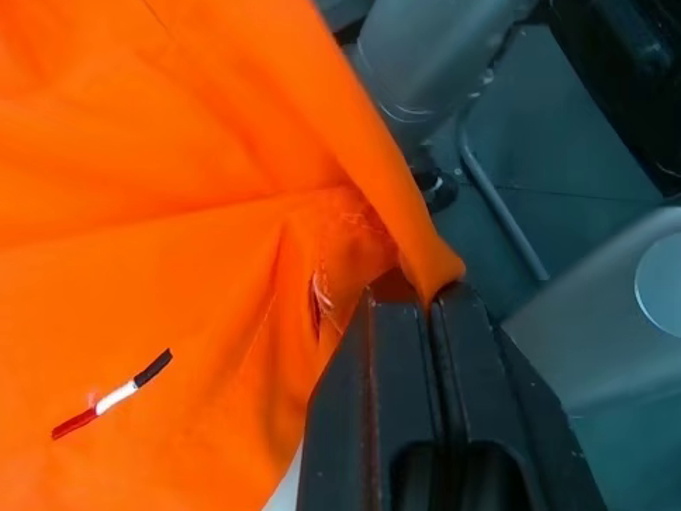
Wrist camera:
The distance between the lens and the spot at pixel column 466, row 23 is 34.1 centimetres.
Measured point to point, the spot at pixel column 148, row 127 and the spot at pixel column 348, row 408 are 8.6 centimetres apart.
The spot at pixel column 339, row 366 is at a depth of 7.2 centimetres.
The depth of the spot at pixel column 677, row 263 is 26.3 centimetres.
The z-distance from the camera to the spot at pixel column 138, row 382 is 12.4 centimetres.
